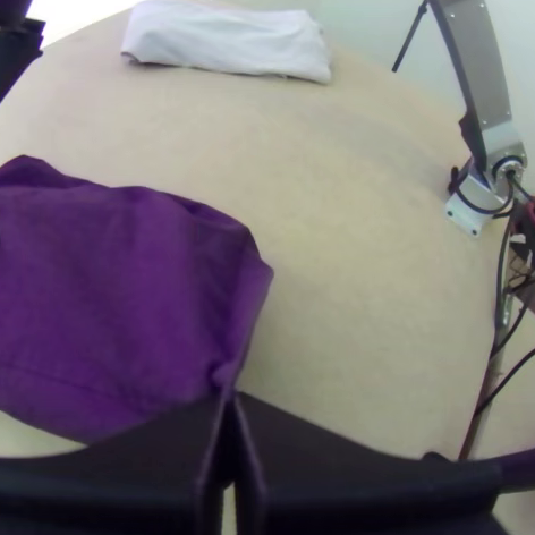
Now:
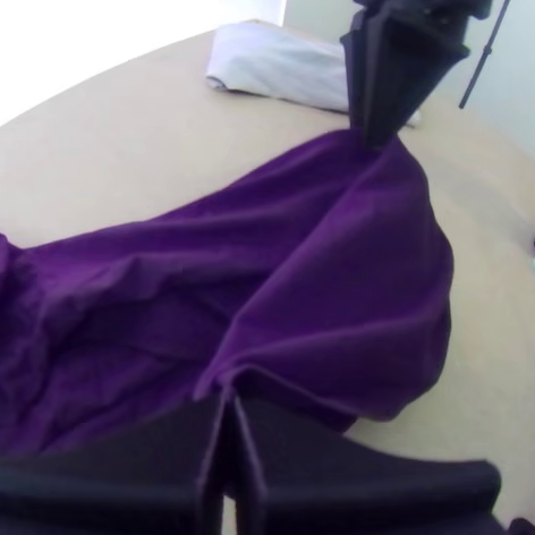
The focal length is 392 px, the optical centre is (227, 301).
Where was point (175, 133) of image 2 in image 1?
[88, 109]
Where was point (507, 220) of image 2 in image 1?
[420, 168]
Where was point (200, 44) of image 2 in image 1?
[117, 22]
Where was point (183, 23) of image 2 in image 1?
[107, 1]
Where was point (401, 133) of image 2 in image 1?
[310, 91]
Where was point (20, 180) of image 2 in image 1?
out of view
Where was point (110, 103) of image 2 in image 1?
[32, 87]
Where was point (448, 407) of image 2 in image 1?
[344, 343]
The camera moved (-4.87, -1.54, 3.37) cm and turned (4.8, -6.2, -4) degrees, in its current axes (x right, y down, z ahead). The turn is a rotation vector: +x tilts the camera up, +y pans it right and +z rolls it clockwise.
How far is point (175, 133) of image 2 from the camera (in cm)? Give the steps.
In image 1: (88, 109)
Lens distortion: too large to triangulate
Depth by eye: about 42.7 cm
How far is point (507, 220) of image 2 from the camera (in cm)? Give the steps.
In image 1: (420, 168)
Lens distortion: too large to triangulate
Depth by eye: about 40.2 cm
